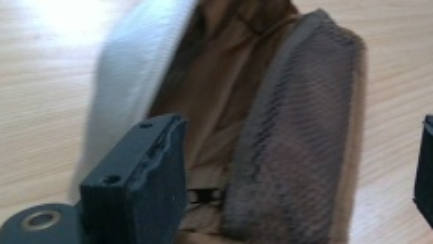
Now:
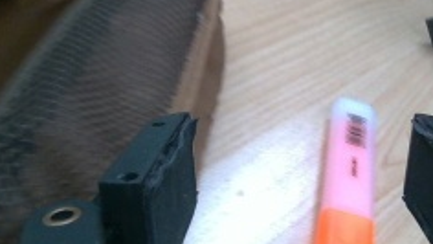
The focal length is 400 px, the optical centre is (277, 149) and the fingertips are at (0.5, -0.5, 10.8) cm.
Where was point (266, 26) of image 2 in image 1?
[386, 83]
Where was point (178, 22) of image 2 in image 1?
[341, 76]
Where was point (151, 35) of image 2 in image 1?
[327, 84]
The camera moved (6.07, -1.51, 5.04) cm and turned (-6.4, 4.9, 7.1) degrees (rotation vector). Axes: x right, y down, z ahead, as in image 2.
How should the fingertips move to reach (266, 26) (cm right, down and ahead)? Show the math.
Match in image 1: (386, 83)
Lens distortion: small
Corrected for the turn = (386, 83) rotated by (6.4, -4.9, -7.1) degrees = (341, 27)
Parallax in x = 341 - 266 = 75 px
Pixels from centre = 341 - 277 = 64 px
Depth = (focal length * move right - pixels from centre * move ahead) / parallax = (400 * 6.07 - 64 * 5.04) / 75 = (2428 - 322.56) / 75 = 2105.44 / 75 = 28.1 cm
Right of the camera = (x - centre x) * depth / focal length = (266 - 277) * 28.1 / 400 = -0.8 cm
Down from the camera = (y - centre y) * depth / focal length = (26 - 149) * 28.1 / 400 = -8.6 cm
Offset = (right, down, depth) - fingertips = (-0.8, -8.6, 28.1) - (0.5, -0.5, 10.8) = (-1.3, -8.1, 17.3) cm
Between the fingers? no
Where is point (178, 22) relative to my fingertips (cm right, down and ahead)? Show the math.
Match in image 1: (341, 76)
Lens distortion: small
Corrected for the turn = (341, 76) rotated by (6.4, -4.9, -7.1) degrees = (295, 24)
Parallax in x = 295 - 178 = 117 px
Pixels from centre = 295 - 277 = 18 px
Depth = (focal length * move right - pixels from centre * move ahead) / parallax = (400 * 6.07 - 18 * 5.04) / 117 = (2428 - 90.72) / 117 = 2337.28 / 117 = 20.0 cm
Right of the camera = (x - centre x) * depth / focal length = (178 - 277) * 20.0 / 400 = -5.0 cm
Down from the camera = (y - centre y) * depth / focal length = (22 - 149) * 20.0 / 400 = -6.3 cm
Offset = (right, down, depth) - fingertips = (-5.0, -6.3, 20.0) - (0.5, -0.5, 10.8) = (-5.5, -5.8, 9.2) cm
Between the fingers? no
